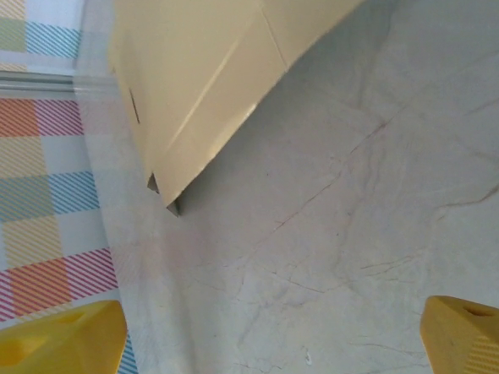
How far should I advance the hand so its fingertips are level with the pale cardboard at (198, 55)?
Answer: Roughly 0.160 meters.
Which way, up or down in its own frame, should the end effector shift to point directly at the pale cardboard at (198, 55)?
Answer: Up.
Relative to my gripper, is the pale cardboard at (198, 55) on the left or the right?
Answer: Left.
